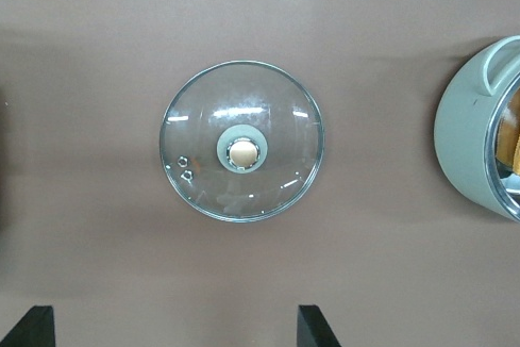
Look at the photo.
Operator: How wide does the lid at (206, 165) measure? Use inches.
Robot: Something like 9.3 in.
